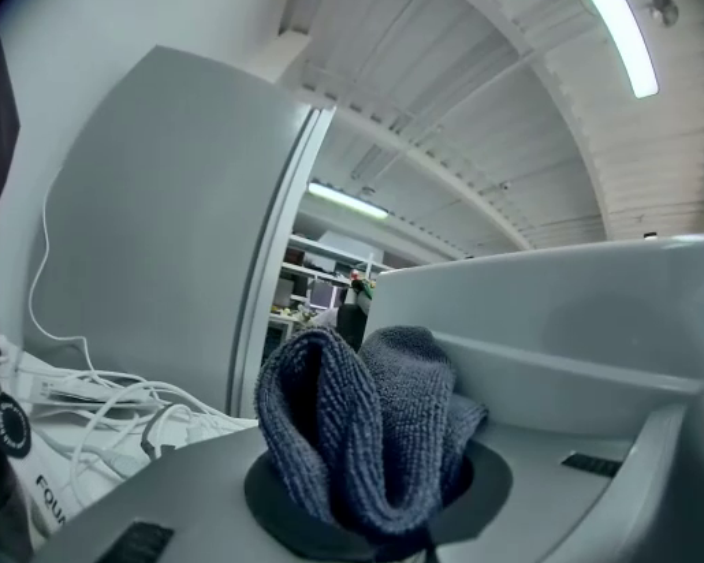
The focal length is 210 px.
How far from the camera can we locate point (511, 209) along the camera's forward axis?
252.0 centimetres

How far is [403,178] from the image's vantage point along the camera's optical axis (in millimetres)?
2699

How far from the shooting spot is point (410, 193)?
299.9 centimetres

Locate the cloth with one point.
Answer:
(368, 424)

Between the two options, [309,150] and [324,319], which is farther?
[324,319]

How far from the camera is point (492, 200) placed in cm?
250.6

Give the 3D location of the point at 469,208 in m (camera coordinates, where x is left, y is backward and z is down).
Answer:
(-1.818, -2.870, -1.187)

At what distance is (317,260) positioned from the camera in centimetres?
370.9

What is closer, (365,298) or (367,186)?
(365,298)

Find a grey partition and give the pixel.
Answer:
(171, 226)

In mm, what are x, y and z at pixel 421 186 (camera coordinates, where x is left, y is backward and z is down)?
(-983, -2764, -1395)

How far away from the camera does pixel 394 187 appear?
9.768 ft

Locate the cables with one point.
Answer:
(101, 413)

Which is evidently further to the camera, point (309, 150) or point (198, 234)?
point (309, 150)

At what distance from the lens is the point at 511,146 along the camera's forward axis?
1.582 m

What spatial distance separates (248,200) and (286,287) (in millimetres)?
2370

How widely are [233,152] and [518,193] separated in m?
3.173

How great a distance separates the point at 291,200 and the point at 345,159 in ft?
8.590

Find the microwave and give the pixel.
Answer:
(566, 320)

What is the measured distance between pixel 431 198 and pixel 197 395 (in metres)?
3.409

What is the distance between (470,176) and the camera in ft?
7.396
